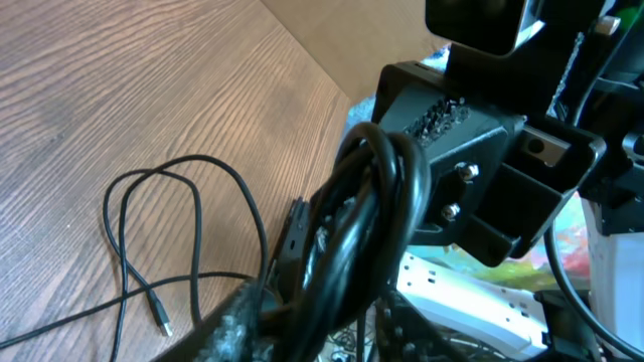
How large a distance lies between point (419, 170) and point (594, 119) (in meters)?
0.181

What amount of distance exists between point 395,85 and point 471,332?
30.1 cm

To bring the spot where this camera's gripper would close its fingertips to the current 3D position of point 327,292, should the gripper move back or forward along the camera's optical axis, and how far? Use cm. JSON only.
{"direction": "back", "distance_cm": 2.1}

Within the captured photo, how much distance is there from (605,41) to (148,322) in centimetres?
41.9

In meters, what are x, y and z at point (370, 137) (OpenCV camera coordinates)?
(0.013, -0.012, 0.089)

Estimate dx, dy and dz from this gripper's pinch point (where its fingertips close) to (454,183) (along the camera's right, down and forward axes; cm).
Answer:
(5.5, -3.3, 3.9)

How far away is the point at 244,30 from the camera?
0.641 m

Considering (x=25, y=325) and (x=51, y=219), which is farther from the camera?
(x=51, y=219)

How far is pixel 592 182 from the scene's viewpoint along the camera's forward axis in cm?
19.5

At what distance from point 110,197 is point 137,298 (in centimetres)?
11.3

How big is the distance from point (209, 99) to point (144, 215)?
219mm

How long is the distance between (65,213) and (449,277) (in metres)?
0.405

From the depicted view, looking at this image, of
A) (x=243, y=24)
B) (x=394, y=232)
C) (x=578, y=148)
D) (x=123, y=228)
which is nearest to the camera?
(x=394, y=232)

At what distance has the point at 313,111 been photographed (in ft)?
2.316

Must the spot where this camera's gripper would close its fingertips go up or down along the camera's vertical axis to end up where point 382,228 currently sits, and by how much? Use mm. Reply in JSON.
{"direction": "up", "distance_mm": 22}

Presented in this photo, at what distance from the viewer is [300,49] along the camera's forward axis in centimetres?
76.7

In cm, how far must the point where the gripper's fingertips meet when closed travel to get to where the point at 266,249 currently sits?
38.9

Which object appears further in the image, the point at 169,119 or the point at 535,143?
the point at 169,119

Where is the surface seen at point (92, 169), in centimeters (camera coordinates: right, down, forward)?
(-25.2, -1.3, 35.4)

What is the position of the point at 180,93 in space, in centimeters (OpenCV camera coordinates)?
(-20.9, -13.0, 47.8)

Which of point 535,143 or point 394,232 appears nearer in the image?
point 394,232

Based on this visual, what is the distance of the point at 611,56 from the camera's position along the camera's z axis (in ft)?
0.501

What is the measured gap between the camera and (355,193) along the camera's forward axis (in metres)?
0.099

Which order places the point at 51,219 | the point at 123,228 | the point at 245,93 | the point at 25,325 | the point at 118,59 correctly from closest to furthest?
the point at 25,325 → the point at 51,219 → the point at 123,228 → the point at 118,59 → the point at 245,93

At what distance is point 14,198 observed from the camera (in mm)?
299

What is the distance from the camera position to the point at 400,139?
87mm

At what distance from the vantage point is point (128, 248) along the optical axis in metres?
0.349
